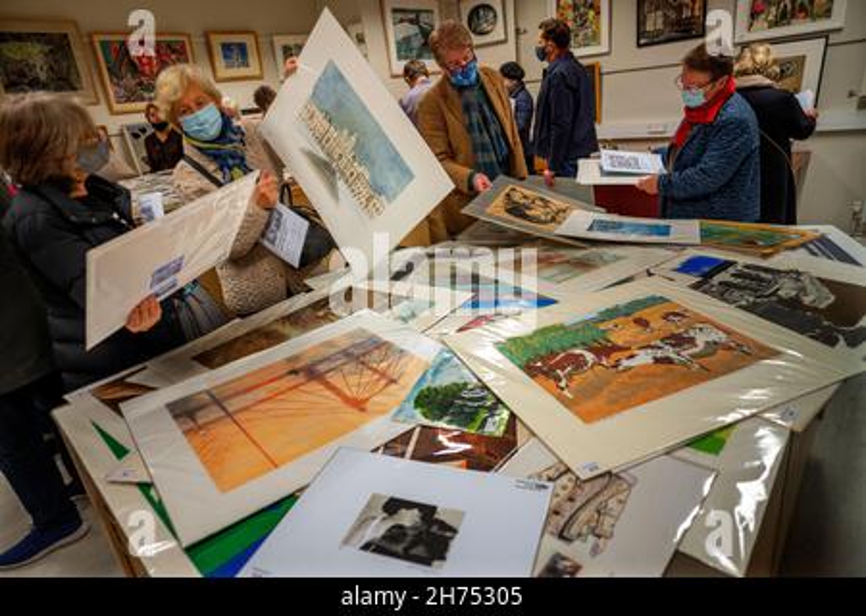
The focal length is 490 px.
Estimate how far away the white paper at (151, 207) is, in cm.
157.1
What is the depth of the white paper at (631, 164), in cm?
145.1
